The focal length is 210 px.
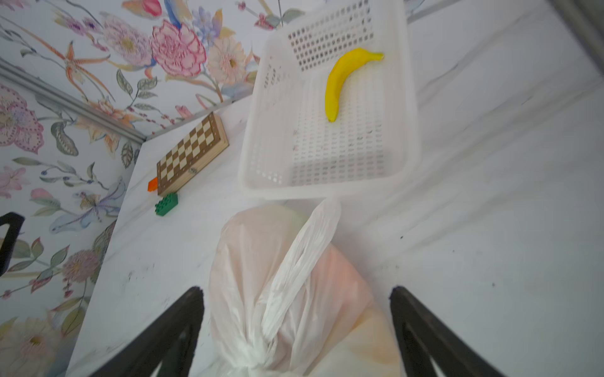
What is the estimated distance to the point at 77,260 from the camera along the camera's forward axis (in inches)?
25.88

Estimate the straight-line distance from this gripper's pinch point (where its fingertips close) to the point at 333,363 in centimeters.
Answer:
17.6

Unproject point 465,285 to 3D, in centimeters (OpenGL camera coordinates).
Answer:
(20.4, -11.9, -25.2)

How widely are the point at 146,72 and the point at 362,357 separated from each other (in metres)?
0.778

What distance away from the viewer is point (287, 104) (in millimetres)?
458

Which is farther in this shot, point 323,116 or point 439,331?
point 323,116

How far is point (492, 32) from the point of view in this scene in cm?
33.7

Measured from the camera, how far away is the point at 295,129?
45.7 cm

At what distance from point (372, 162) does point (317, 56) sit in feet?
0.884

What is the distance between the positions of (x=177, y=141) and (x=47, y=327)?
0.594 m

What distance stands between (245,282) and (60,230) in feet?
2.487

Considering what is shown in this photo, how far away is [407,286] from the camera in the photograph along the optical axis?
27.7 centimetres

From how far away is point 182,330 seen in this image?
79mm

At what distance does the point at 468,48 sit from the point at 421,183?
0.231 meters

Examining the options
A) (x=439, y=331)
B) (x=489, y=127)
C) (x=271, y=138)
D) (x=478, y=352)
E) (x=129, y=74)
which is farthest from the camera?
(x=129, y=74)

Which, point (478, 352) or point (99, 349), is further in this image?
point (99, 349)

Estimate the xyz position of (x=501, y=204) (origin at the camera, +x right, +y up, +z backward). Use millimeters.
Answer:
(257, -30, -260)

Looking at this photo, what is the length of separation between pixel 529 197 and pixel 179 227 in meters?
0.649

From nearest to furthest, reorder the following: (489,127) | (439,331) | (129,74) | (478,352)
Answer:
(439,331) < (478,352) < (489,127) < (129,74)

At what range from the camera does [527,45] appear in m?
0.307

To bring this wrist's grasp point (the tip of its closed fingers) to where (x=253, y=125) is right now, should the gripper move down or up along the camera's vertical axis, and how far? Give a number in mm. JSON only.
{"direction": "up", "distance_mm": 139}

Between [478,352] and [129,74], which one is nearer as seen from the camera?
[478,352]

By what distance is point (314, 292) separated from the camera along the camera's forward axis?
9.47 inches

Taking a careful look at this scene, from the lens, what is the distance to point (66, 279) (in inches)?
24.81

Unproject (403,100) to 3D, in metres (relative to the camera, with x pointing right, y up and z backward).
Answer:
(0.135, 0.091, -0.260)

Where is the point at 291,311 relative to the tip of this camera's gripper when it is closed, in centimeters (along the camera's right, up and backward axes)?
(-0.2, -8.4, -13.2)

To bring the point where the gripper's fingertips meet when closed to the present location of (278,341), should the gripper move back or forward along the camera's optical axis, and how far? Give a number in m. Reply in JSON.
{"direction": "forward", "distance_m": 0.130}
